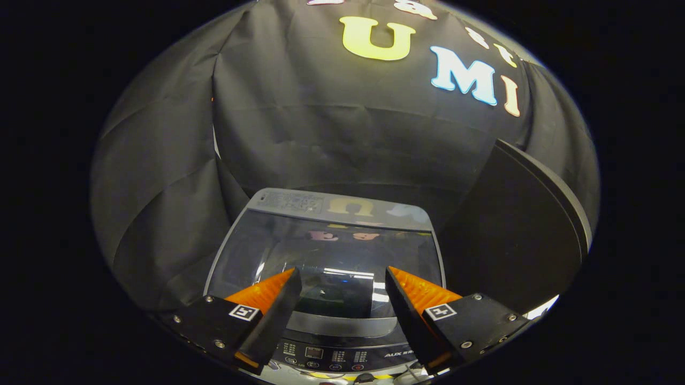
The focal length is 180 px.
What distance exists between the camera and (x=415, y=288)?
0.101 meters

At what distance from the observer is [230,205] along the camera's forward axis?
18.67 inches

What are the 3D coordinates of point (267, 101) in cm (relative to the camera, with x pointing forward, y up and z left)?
(36.5, 30.2, 21.3)

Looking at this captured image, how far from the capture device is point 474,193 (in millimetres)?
602

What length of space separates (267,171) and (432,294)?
524 mm

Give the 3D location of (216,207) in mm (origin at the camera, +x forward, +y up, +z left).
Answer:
(439, -29, 408)

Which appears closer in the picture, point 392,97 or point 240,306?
point 240,306

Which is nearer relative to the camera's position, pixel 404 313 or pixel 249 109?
pixel 404 313

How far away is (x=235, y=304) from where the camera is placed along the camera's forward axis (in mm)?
63

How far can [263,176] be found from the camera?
49.0 cm

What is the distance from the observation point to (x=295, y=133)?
45.1 centimetres

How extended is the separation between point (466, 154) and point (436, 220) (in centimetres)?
34.8

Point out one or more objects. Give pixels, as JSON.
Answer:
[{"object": "pale grey band", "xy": [342, 323]}, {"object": "control panel", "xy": [326, 357]}]

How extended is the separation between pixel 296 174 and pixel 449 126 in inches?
21.54

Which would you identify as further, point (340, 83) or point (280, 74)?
point (340, 83)

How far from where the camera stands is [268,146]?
445 millimetres

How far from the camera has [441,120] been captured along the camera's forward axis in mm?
465

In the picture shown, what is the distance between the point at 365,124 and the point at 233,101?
39.4 centimetres
